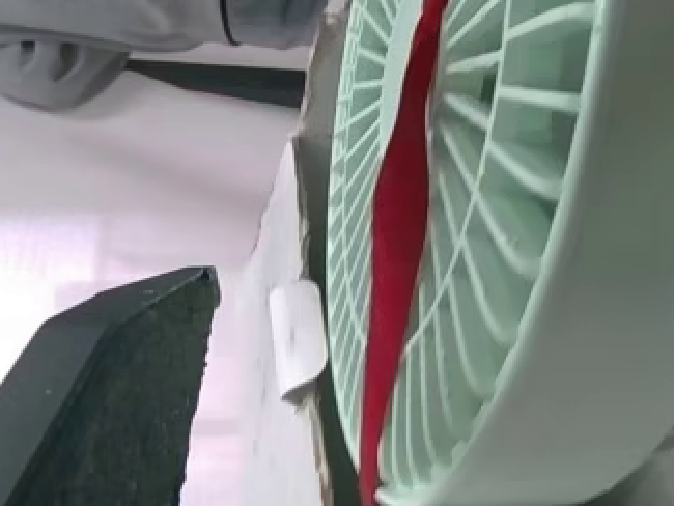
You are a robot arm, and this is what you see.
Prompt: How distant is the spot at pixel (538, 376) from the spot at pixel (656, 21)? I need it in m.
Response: 0.032 meters

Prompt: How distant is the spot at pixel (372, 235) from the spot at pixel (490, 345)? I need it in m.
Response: 0.042 meters

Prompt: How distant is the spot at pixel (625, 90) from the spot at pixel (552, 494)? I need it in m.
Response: 0.050 meters

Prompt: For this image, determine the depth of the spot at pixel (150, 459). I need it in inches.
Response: 3.2 inches

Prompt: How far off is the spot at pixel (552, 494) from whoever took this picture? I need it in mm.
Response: 90 millimeters

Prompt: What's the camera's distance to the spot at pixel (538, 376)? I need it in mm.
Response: 72 millimeters

